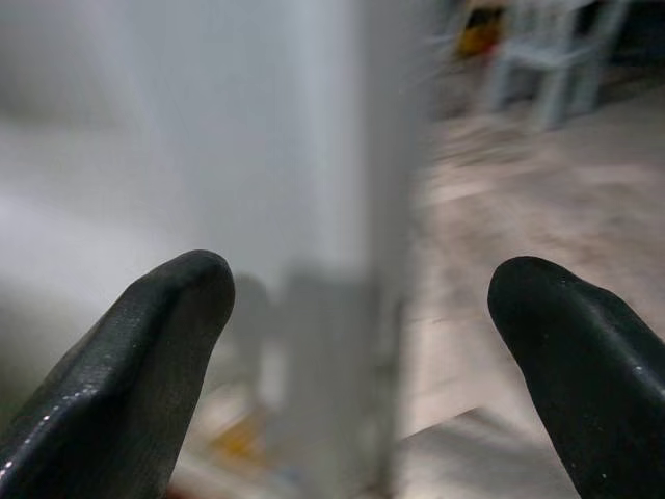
<question>Camera-to-spot at pixel (542,331) range?
A: 4.9 centimeters
B: 8.2 centimeters</question>
<answer>B: 8.2 centimeters</answer>
<question>Camera-to-spot at pixel (144,350) range?
A: 6.2 centimeters
B: 10.9 centimeters</question>
<answer>A: 6.2 centimeters</answer>
<question>Camera-to-spot at pixel (130,367) range?
A: 8.9 centimeters
B: 6.0 centimeters</question>
<answer>B: 6.0 centimeters</answer>
<question>Camera-to-spot at pixel (593,338) range?
A: 4.2 centimeters
B: 2.6 centimeters
C: 6.8 centimeters</question>
<answer>C: 6.8 centimeters</answer>
